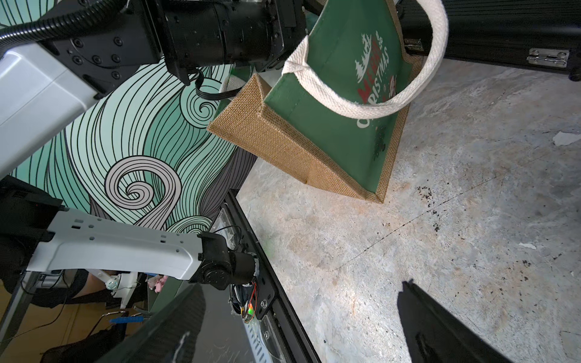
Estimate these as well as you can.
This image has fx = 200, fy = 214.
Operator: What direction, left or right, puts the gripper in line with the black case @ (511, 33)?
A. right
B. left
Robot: A
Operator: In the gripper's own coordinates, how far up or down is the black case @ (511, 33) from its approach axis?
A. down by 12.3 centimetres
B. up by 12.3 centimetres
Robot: B
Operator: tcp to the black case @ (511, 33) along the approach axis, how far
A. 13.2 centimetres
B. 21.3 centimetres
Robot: B
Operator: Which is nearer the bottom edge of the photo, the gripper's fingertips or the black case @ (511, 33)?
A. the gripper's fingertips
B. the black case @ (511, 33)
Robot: A
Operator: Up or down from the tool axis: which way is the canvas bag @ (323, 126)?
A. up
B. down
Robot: A
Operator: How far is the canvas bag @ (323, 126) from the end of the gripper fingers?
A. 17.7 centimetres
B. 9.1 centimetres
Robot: A
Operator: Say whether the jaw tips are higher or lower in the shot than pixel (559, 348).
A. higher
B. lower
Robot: A
